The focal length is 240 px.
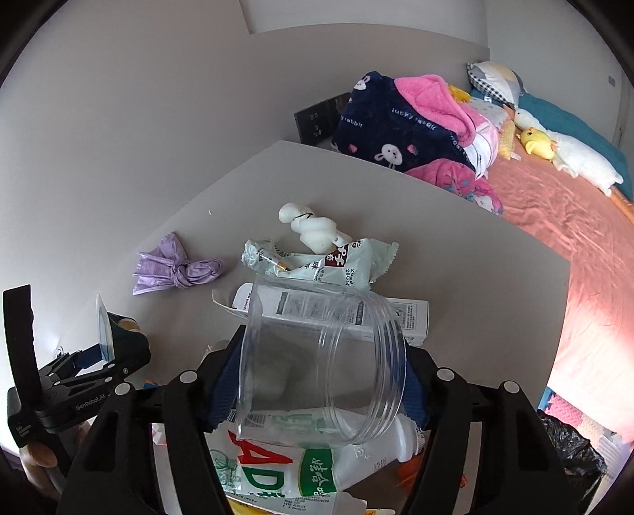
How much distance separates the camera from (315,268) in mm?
169

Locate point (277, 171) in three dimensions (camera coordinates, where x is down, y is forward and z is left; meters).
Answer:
(-0.140, 0.337, 0.059)

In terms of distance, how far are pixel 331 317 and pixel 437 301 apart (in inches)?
4.68

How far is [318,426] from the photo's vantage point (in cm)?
8.4

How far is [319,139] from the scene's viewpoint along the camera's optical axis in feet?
1.530

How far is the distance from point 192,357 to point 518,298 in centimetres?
29.8

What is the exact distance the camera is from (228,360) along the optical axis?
3.30 inches

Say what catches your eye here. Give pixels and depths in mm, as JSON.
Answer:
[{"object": "pale green snack wrapper", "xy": [337, 266], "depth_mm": 165}, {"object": "dark blue blanket", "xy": [400, 123], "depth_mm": 355}, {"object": "white bottle", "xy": [317, 464], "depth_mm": 95}]

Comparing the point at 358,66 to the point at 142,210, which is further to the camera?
the point at 358,66

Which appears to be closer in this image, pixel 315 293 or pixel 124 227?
pixel 315 293

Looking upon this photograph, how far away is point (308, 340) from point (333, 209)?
191 millimetres

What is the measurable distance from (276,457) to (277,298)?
0.282 ft

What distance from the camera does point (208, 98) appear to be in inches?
10.64

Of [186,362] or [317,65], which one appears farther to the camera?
[317,65]

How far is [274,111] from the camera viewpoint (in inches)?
14.38

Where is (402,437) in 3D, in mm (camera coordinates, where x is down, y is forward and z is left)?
(94, 104, -47)

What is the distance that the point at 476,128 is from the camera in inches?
18.75

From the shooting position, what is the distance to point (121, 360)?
129 millimetres
